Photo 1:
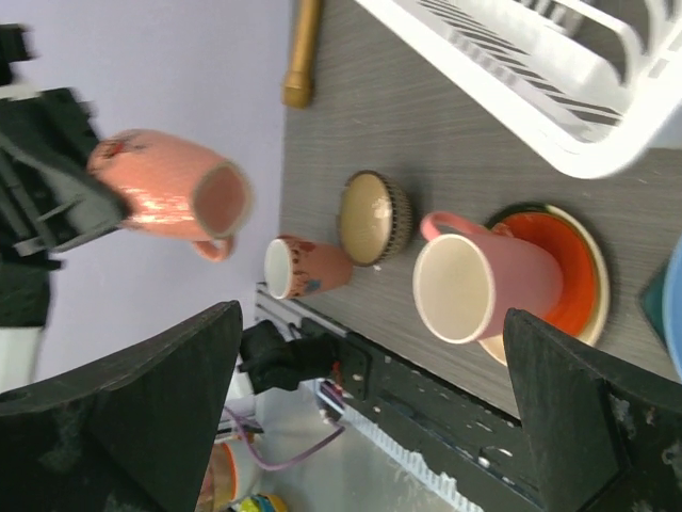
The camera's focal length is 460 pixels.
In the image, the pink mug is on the right.
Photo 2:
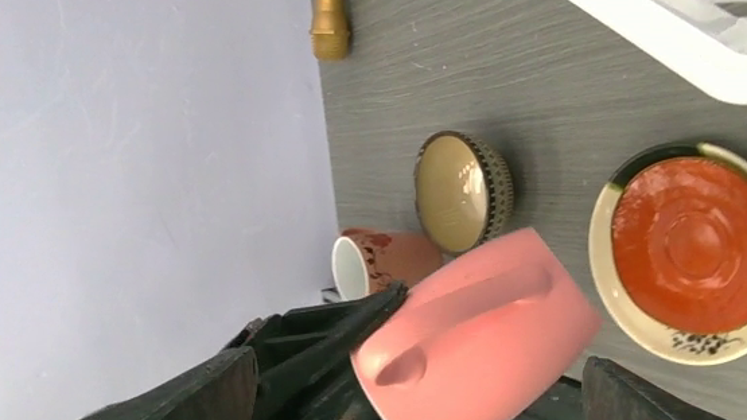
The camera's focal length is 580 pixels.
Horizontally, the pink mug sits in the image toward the right.
